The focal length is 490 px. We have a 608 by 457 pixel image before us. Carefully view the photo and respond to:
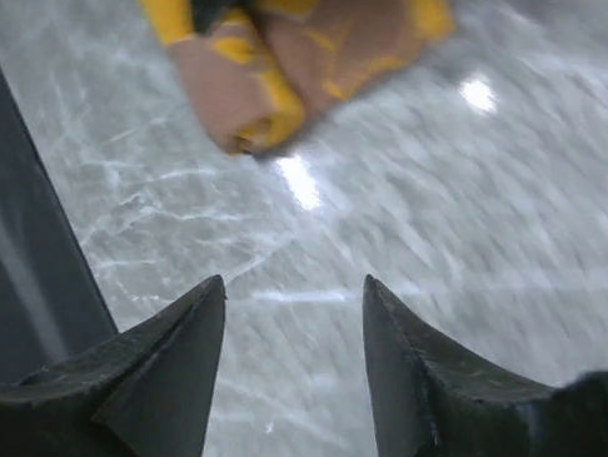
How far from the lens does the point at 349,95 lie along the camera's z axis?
277mm

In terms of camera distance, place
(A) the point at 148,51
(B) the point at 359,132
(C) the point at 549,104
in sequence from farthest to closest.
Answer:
(A) the point at 148,51 → (B) the point at 359,132 → (C) the point at 549,104

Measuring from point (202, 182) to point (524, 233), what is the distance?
19.1 cm

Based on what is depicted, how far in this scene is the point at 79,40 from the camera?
0.337m

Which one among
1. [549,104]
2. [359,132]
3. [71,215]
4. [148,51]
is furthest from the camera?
[71,215]

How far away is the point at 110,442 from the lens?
0.223 ft

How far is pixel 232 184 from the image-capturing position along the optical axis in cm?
30.5

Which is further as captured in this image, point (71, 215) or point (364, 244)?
point (71, 215)

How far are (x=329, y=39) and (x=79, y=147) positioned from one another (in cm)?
19.0

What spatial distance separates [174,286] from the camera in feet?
1.054

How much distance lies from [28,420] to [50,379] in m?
0.029

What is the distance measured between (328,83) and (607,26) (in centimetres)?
14.1

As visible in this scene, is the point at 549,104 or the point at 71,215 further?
the point at 71,215

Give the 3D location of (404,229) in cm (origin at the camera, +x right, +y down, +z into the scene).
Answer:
(5.6, 0.1, 27.4)

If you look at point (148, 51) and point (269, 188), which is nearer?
point (269, 188)

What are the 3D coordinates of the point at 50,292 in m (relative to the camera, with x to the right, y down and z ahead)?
(-0.181, 0.045, 0.350)

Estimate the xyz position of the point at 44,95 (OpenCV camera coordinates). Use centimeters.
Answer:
(-18.4, -9.4, 34.8)

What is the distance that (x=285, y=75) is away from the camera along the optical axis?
0.275 metres

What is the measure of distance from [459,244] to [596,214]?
6.8 cm

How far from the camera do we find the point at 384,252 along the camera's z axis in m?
0.277

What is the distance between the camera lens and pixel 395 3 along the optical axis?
25.6 cm

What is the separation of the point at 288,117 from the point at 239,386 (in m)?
0.169

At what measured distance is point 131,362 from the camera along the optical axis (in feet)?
0.275
